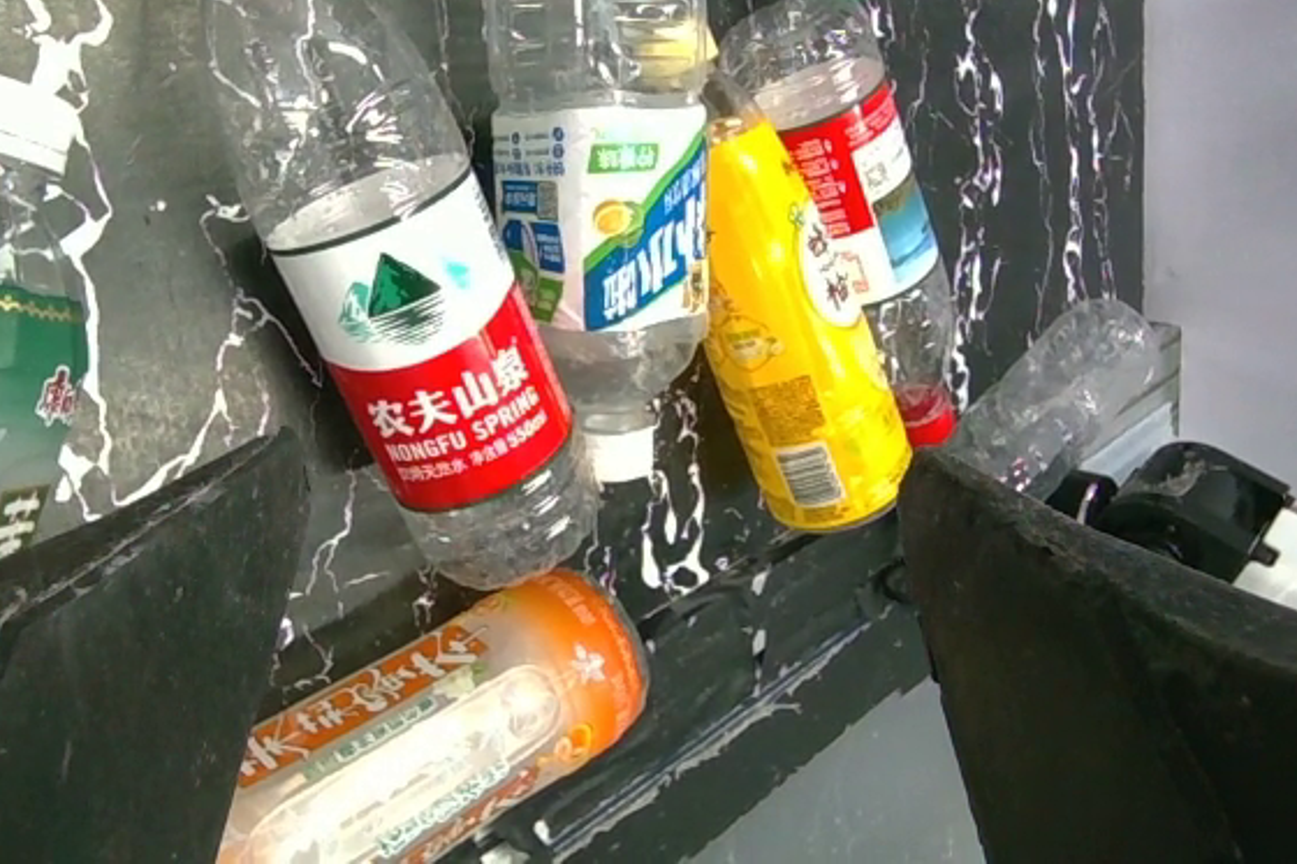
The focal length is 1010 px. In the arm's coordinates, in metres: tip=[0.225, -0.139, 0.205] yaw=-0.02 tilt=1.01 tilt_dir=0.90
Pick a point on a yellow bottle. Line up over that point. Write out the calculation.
Yellow bottle: pixel (795, 355)
Spot straight below the gripper: (152, 318)
Gap right in the image ≈ 0.220 m
Gap up in the image ≈ -0.029 m
Image right, in the arm's axes = (cos(yaw), sin(yaw)) = (cos(-0.02), sin(-0.02)) = (1.000, -0.020)
Image up, in the arm's axes = (-sin(yaw), cos(yaw)) = (0.020, 1.000)
Move = gap right · image right + gap up · image up = 0.220 · (1.000, -0.020) + (-0.029) · (0.020, 1.000) = (0.219, -0.033) m
Goal = tip + move = (0.225, -0.139) + (0.219, -0.033) = (0.444, -0.172) m
Length of the move = √(0.219² + (-0.033)²) = 0.221 m
Lined up to begin with (within 0.02 m)? 0.221 ≥ 0.02, so no
